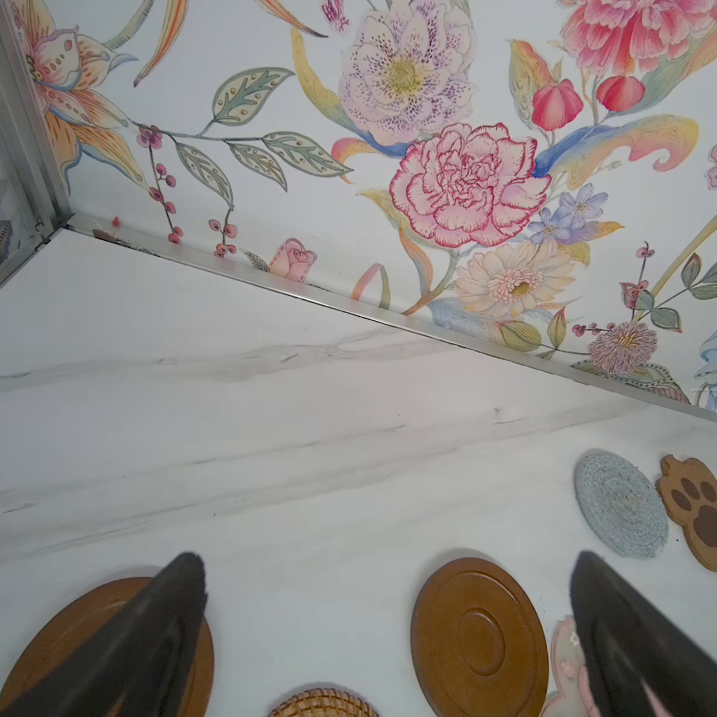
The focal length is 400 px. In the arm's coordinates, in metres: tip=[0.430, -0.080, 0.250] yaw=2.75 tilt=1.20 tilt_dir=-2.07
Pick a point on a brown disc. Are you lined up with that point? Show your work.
Brown disc: at (475, 631)
Spot straight below the gripper: (284, 678)
Gap right in the picture ≈ 0.140 m
Gap up in the picture ≈ 0.028 m
Picture right, in the arm's axes = (cos(yaw), sin(yaw)) = (cos(2.75), sin(2.75)) = (-0.924, 0.382)
Picture up, in the arm's axes = (-sin(yaw), cos(yaw)) = (-0.382, -0.924)
Move = gap right * picture right + gap up * picture up = 0.140 * (-0.924, 0.382) + 0.028 * (-0.382, -0.924) = (-0.140, 0.028) m
Target = tip + move = (0.430, -0.080) + (-0.140, 0.028) = (0.290, -0.052) m
Length of the move = sqrt((-0.140)^2 + 0.028^2) = 0.143 m
Lined up (within 0.02 m)? 0.143 >= 0.02, so no
